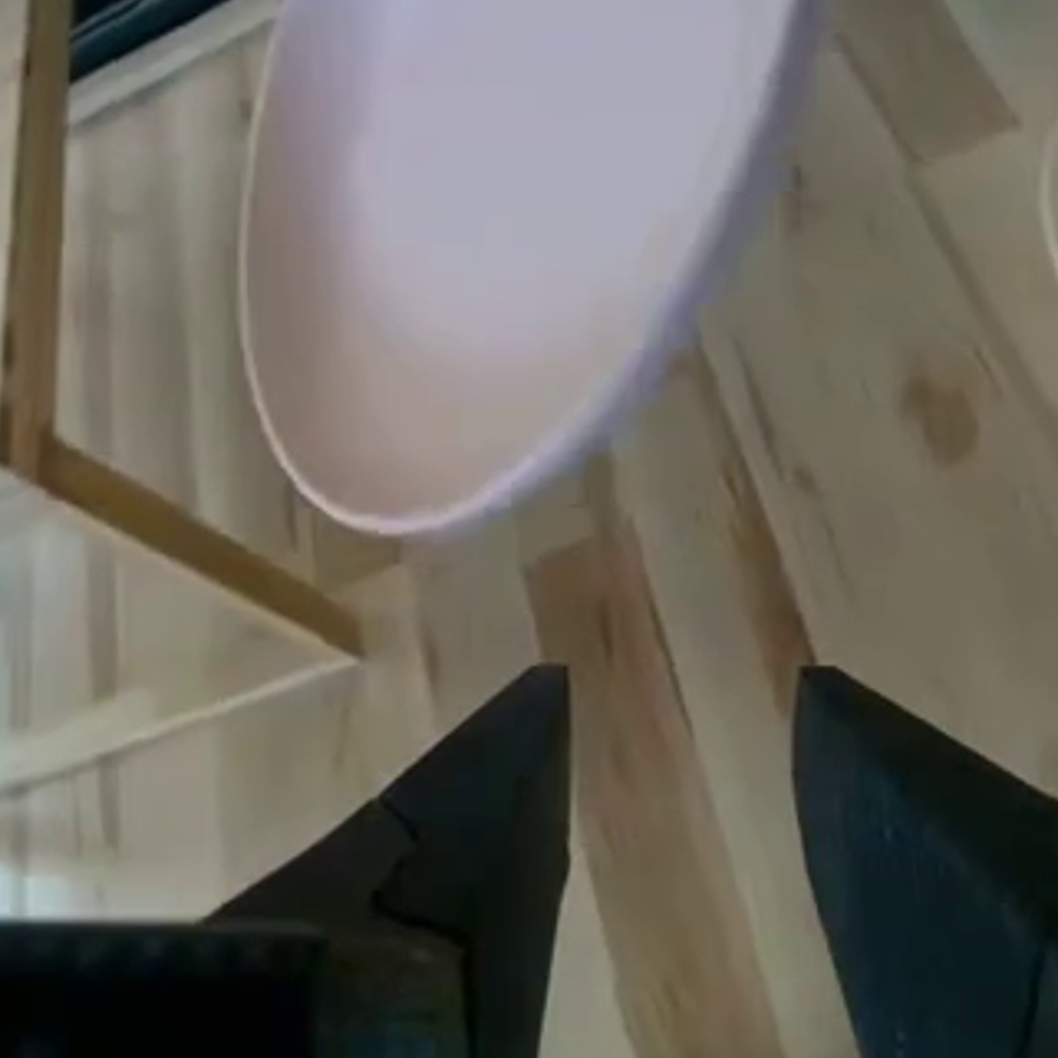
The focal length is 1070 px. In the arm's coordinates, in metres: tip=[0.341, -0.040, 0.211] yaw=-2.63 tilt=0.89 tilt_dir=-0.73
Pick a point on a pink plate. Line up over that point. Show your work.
Pink plate: at (529, 107)
Where the gripper would land: (937, 942)
Error right in the image ~ -0.044 m
Error up in the image ~ 0.156 m
Image right, in the arm's axes = (cos(yaw), sin(yaw)) = (cos(-2.63), sin(-2.63)) = (-0.872, -0.490)
Image up, in the arm's axes = (-sin(yaw), cos(yaw)) = (0.490, -0.872)
Move = error right * image right + error up * image up = -0.044 * (-0.872, -0.490) + 0.156 * (0.490, -0.872) = (0.115, -0.114) m
Goal = tip + move = (0.341, -0.040) + (0.115, -0.114) = (0.456, -0.154) m
Length of the move = sqrt(0.115**2 + (-0.114)**2) = 0.162 m
Lined up before moving (within 0.02 m)? 0.162 >= 0.02, so no
